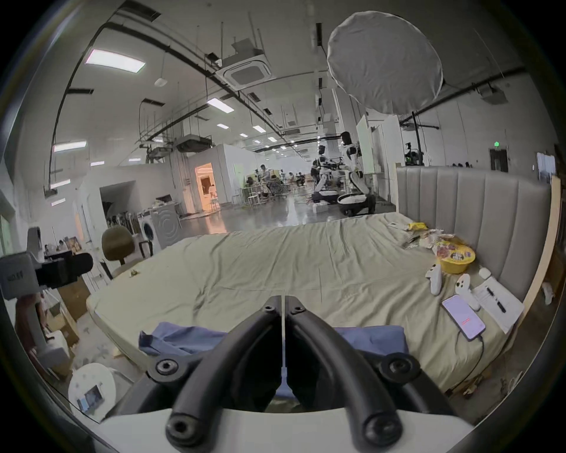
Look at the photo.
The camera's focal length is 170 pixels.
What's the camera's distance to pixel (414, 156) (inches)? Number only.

140.7

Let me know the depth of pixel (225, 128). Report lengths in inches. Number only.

272.4

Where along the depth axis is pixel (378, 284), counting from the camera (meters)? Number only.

0.469

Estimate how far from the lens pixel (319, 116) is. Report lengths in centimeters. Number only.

649.6

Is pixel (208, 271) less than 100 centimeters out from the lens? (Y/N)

Y

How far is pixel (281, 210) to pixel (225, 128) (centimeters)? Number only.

556.8

